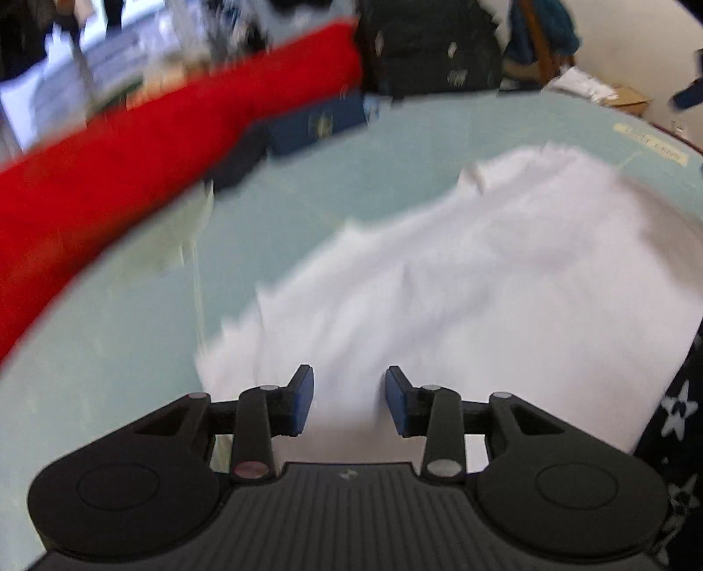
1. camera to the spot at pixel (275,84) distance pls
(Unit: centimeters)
Roughly 61.2 centimeters
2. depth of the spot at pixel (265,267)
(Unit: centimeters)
Roughly 31.1 centimeters
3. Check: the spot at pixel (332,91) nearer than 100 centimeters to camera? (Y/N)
Y
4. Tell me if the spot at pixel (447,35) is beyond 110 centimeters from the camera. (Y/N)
N
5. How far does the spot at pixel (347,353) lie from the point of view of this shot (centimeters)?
Roughly 20.9 centimeters
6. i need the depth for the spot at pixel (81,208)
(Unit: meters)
Roughly 0.466 meters
